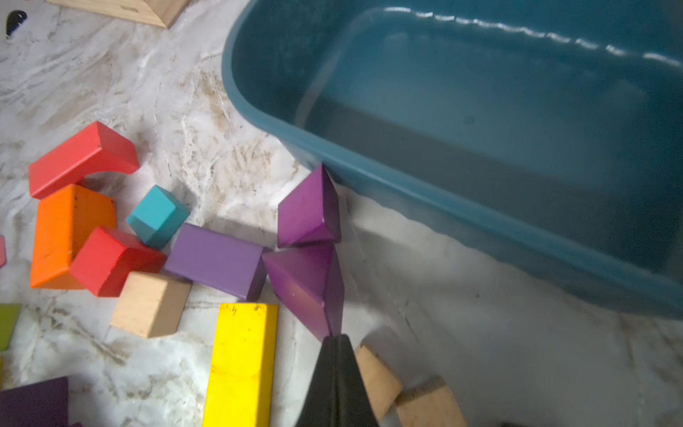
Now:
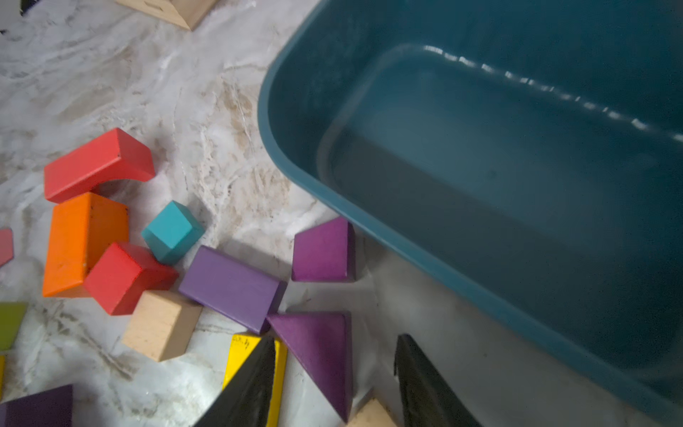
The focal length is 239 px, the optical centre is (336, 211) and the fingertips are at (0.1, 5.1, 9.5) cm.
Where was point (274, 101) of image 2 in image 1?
[239, 60]
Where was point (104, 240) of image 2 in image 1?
[89, 229]
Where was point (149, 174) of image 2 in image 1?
[133, 166]
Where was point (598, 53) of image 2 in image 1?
out of view
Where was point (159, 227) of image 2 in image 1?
[143, 211]
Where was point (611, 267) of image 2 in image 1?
[601, 192]
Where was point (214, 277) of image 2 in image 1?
[199, 252]
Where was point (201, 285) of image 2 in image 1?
[187, 261]
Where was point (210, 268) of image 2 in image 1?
[194, 243]
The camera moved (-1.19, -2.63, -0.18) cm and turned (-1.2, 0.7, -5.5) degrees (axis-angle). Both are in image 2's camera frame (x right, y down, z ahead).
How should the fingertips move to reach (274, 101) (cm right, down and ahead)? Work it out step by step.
Match in image 1: (239, 60)
Lens distortion: small
With the camera's turn undone = (239, 60) rotated by (1.2, -0.7, 5.5) degrees = (250, 43)
Disparity in y = 43 − 101 = -58 px
Pixels from centre = 43 − 211 = -168 px
Depth = (focal length × move down − pixels from centre × move ahead) / disparity = (239 × (-2.63) − (-168) × (-0.18)) / (-58) = (-628.57 − 30.24) / (-58) = -658.81 / (-58) = 11.4 cm
Right of the camera ≈ -3.0 cm
Down from the camera ≈ -4.9 cm
From the fingertips = (right, down, depth) − fingertips = (-3.0, -4.9, 11.4) − (0.1, 5.1, 9.5) = (-3.1, -10.0, 1.9) cm
Between the fingers? no
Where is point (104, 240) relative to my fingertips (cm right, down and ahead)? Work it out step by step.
Match in image 1: (89, 229)
Lens distortion: small
With the camera's turn undone = (89, 229) rotated by (1.2, -0.7, 5.5) degrees = (83, 200)
Disparity in y = 200 − 240 = -40 px
Pixels from centre = 200 − 211 = -11 px
Depth = (focal length × move down − pixels from centre × move ahead) / disparity = (239 × (-2.63) − (-11) × (-0.18)) / (-40) = (-628.57 − 1.98) / (-40) = -630.55 / (-40) = 15.8 cm
Right of the camera = (x − centre x) × depth / focal length = (104 − 336) × 15.8 / 239 = -15.3 cm
Down from the camera = (y − centre y) × depth / focal length = (240 − 211) × 15.8 / 239 = 1.9 cm
From the fingertips = (right, down, depth) − fingertips = (-15.3, 1.9, 15.8) − (0.1, 5.1, 9.5) = (-15.4, -3.2, 6.3) cm
Between the fingers? no
